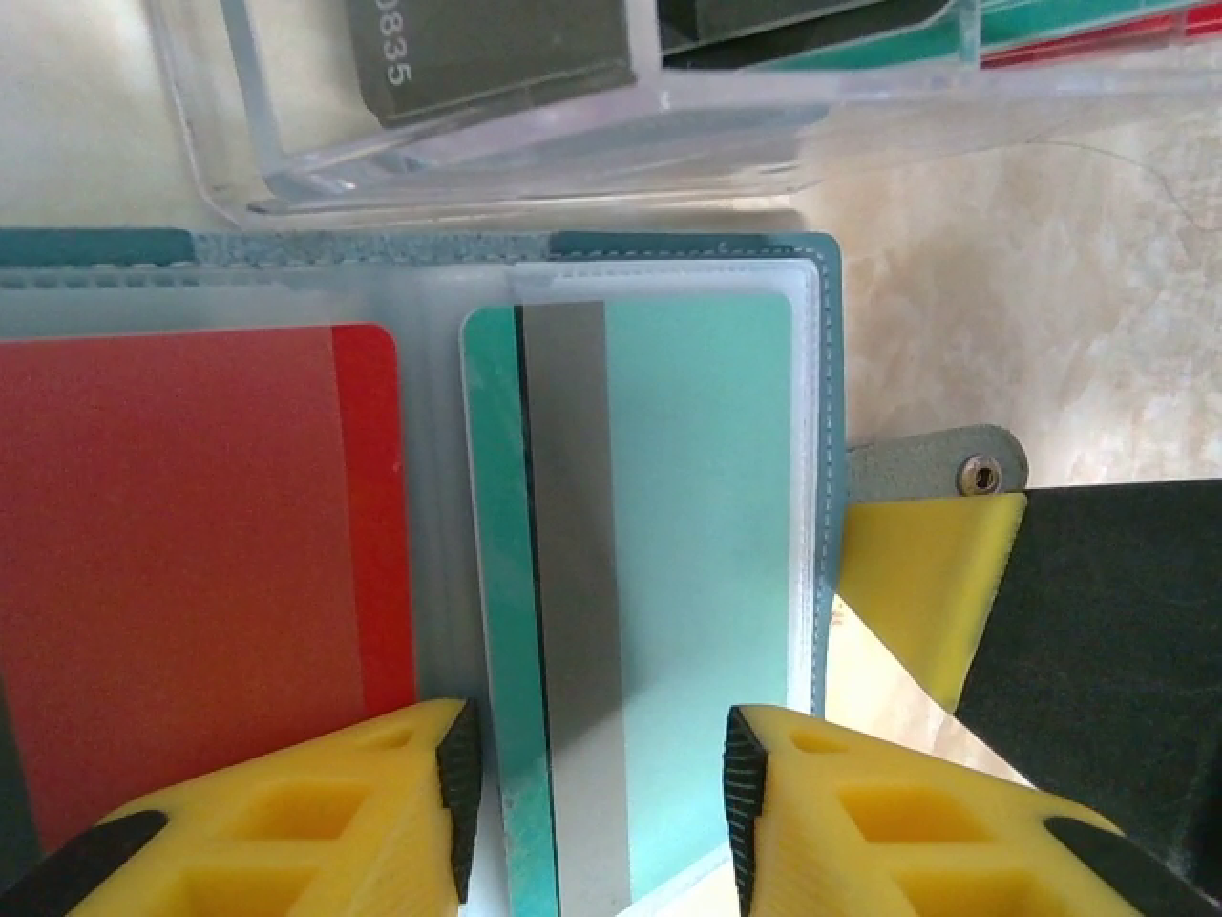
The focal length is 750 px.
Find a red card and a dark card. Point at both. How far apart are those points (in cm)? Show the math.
Red card: at (193, 574), depth ≈ 6.7 cm
Dark card: at (497, 46), depth ≈ 6.6 cm
Difference in the image plane ≈ 5.4 cm
Depth difference = 6.7 − 6.6 = 0.1 cm
Distance = √(difference in the image plane² + depth difference²) = √(5.4² + 0.1²) = 5.4 cm
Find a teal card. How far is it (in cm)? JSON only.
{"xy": [659, 574], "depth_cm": 10.2}
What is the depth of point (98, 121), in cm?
6.8
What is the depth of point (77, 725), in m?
0.06
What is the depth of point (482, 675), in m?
0.09
